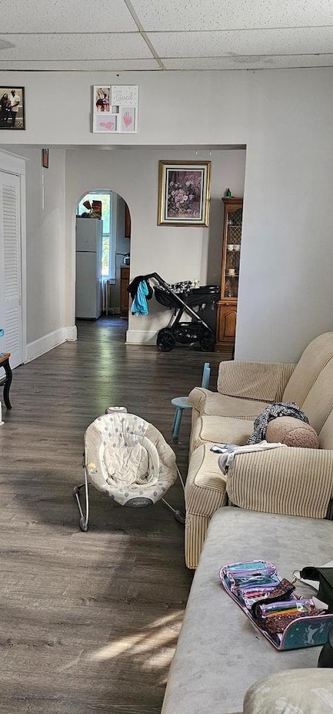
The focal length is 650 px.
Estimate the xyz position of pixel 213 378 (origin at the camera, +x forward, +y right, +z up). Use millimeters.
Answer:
(6856, 495, -227)

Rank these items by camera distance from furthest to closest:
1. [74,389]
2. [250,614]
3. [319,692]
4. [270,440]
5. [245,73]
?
1. [74,389]
2. [245,73]
3. [270,440]
4. [250,614]
5. [319,692]

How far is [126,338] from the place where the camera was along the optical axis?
9489mm

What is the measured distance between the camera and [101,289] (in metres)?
11.9

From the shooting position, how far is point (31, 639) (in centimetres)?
239

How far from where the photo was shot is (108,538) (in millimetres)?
3263

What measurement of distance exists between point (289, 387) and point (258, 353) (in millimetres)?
454

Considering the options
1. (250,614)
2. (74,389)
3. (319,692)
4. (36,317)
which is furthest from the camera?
(36,317)

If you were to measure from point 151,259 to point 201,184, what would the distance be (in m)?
1.24

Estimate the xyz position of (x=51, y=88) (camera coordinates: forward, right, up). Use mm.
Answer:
(4242, -761, 1766)

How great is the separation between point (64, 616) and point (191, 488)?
73cm

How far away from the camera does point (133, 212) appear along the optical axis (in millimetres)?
9065

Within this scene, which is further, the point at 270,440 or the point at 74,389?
the point at 74,389

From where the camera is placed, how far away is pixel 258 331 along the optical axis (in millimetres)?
4389

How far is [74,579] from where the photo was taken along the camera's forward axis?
9.30ft

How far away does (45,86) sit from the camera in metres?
4.24

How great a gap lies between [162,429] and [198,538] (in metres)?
2.30

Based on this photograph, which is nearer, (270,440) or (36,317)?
(270,440)

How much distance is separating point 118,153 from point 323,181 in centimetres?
529

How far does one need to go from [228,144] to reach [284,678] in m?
3.58

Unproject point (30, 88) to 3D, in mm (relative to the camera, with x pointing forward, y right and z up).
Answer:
(4255, -901, 1777)

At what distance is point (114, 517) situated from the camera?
353cm
